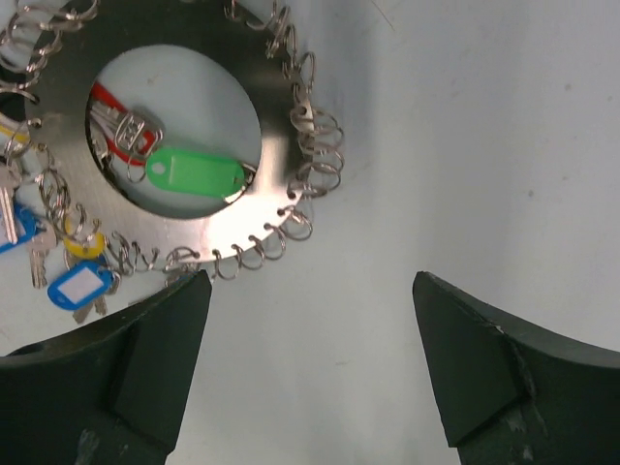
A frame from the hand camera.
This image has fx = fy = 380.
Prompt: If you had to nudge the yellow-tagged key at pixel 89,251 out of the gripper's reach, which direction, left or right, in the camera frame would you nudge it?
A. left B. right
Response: A

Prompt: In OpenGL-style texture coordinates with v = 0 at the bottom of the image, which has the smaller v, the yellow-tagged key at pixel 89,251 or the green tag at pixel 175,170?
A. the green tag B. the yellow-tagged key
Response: B

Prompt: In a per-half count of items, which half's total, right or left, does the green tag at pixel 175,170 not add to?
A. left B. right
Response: B

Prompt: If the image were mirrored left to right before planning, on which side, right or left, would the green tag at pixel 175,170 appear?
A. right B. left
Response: A

